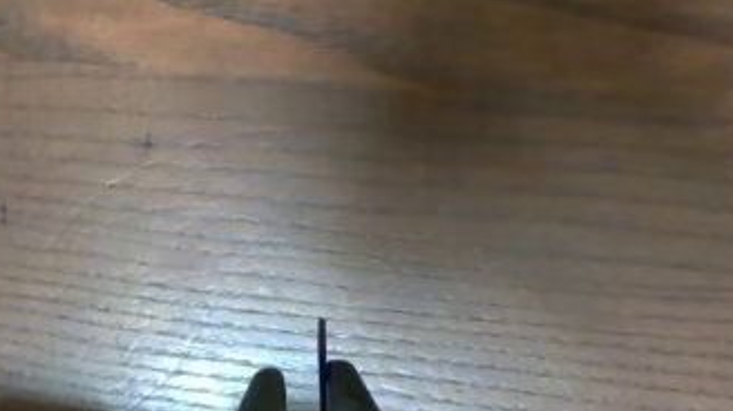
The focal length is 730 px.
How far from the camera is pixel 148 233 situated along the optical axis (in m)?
0.159

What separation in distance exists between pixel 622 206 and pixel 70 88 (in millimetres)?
122

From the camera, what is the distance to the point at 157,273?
16.0 centimetres

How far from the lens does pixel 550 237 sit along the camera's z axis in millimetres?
156

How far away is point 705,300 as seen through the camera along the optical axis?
0.156 meters

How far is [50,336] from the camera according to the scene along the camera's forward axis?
162 mm

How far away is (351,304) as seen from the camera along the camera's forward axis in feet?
0.522

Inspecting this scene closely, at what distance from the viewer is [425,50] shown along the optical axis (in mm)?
154

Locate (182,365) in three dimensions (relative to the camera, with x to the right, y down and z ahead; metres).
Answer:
(-0.042, 0.036, 0.162)

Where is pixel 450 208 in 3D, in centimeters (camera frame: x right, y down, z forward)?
(1.7, 0.1, 15.7)

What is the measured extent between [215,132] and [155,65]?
20 mm

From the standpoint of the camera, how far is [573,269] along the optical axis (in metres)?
0.157

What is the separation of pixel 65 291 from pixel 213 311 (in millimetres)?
35

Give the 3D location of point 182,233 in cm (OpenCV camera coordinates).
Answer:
(-4.1, 0.6, 15.9)

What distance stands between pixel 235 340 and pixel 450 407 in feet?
0.159

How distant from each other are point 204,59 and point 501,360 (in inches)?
3.58

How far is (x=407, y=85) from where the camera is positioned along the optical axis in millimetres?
155

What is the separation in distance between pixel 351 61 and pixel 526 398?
80 millimetres
